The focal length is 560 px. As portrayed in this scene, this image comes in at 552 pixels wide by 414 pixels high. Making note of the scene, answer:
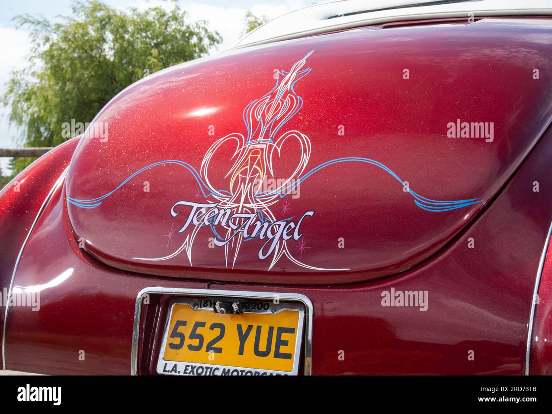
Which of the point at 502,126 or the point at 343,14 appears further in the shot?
the point at 343,14

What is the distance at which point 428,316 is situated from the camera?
4.58 ft

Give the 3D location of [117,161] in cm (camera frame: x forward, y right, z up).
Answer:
(190, -54, 16)

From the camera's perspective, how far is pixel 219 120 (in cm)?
180

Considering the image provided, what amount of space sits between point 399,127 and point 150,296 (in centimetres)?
89

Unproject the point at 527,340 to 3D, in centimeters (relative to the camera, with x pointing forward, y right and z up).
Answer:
(130, 59, -31)

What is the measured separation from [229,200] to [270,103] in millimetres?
346

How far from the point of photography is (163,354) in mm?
1655

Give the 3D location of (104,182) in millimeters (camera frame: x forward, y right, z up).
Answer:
(1884, -581, 84)

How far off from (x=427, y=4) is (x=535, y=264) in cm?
153

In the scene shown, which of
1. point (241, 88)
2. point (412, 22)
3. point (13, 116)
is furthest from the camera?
point (13, 116)

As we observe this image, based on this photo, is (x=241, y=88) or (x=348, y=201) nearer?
(x=348, y=201)

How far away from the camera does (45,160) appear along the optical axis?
2.37 metres

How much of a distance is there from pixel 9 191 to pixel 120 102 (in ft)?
1.89

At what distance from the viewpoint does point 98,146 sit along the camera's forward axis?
1993 mm

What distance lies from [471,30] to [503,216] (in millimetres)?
709

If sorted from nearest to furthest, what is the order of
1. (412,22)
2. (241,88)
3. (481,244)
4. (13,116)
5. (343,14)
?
(481,244)
(241,88)
(412,22)
(343,14)
(13,116)

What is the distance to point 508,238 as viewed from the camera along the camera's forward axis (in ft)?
4.62

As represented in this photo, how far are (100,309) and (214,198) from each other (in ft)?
1.65

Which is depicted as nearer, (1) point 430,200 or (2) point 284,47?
(1) point 430,200

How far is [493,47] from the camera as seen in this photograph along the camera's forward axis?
1.65 metres

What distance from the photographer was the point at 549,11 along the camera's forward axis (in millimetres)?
2018

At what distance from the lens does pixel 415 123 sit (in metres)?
1.55
